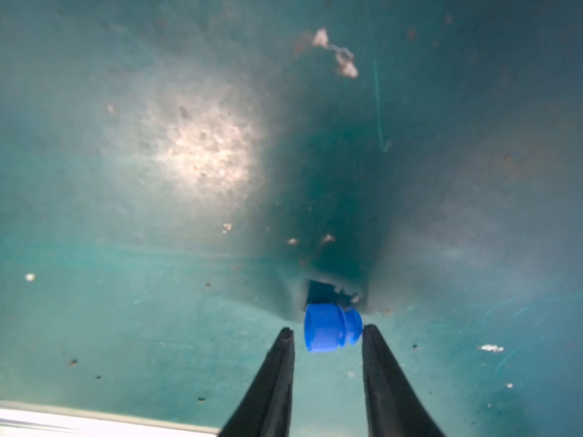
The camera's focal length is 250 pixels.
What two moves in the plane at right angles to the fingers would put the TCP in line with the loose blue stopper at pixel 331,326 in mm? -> Right 3 millimeters and up 12 millimeters.
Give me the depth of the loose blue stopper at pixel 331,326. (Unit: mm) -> 88 millimeters.
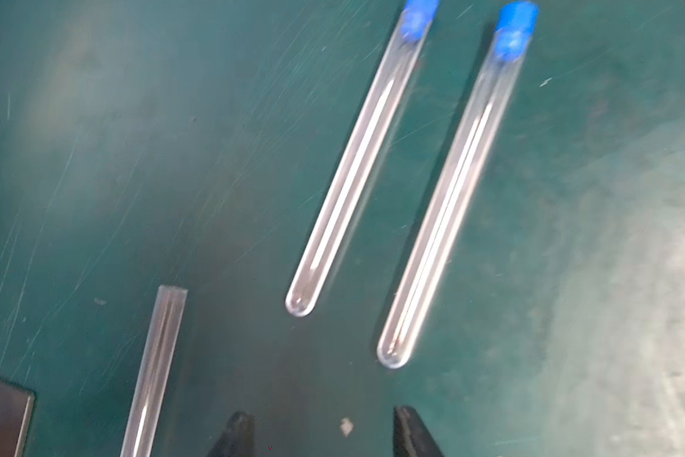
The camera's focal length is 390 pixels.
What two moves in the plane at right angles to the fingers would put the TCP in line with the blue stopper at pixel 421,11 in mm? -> Right 50 millimeters and up 77 millimeters.
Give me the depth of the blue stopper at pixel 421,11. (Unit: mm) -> 193 millimeters.
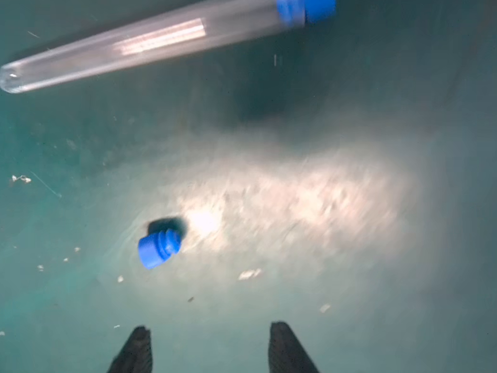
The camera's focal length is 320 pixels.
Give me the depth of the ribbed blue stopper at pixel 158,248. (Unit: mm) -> 163 millimeters.
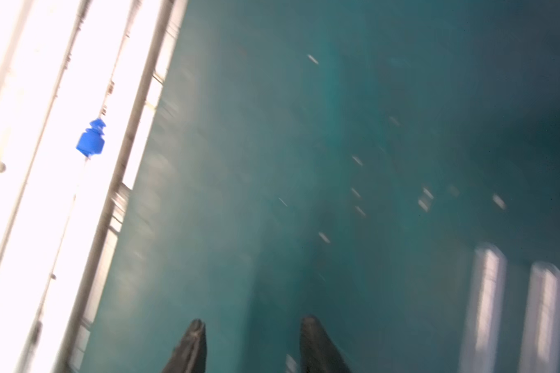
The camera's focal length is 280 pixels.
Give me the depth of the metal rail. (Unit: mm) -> 162 millimeters.
